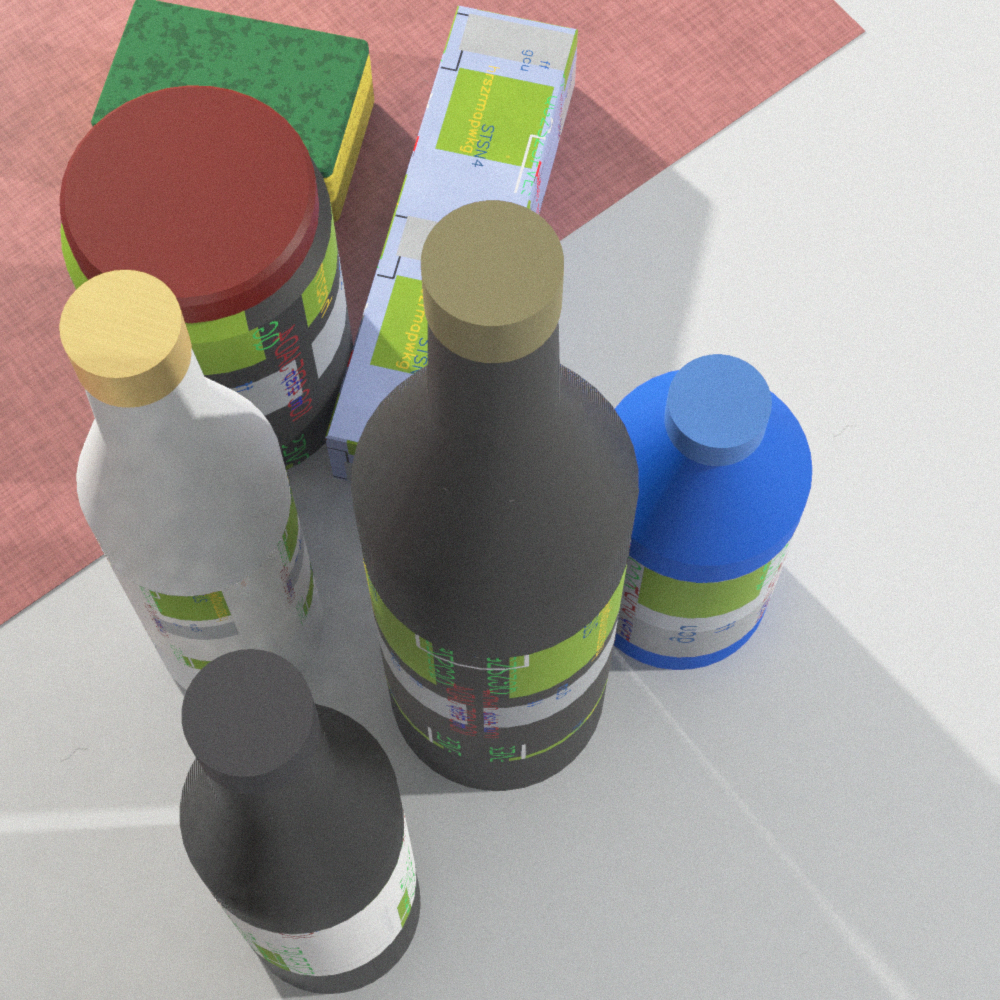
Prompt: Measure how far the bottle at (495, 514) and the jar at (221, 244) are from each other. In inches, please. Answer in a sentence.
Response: The 3D distance between the bottle at (495, 514) and the jar at (221, 244) comes to 6.7 inches.

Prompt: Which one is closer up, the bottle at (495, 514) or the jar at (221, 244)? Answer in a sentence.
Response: From the camera's viewpoint, the closer of the bottle at (495, 514) and the jar at (221, 244) is the bottle.

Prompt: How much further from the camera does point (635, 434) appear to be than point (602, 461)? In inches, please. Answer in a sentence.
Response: Compared with point (602, 461), point (635, 434) is farther from the lens by 3.9 inches.

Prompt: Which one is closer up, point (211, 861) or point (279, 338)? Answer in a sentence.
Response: Checking point (211, 861) against point (279, 338), the one with less depth is point (211, 861).

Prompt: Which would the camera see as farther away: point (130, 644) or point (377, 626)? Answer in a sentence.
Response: Of the pair point (130, 644) and point (377, 626), the one farther out is point (130, 644).

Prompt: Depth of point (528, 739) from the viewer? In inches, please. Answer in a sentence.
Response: The z-distance from the camera to point (528, 739) is 23.9 inches.

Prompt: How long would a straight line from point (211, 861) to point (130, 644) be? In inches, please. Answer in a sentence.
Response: The real-world distance between point (211, 861) and point (130, 644) is approximately 7.7 inches.

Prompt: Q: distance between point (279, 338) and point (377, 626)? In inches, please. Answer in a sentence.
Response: In the real scene, point (279, 338) and point (377, 626) are separated by 4.1 inches, point to point.

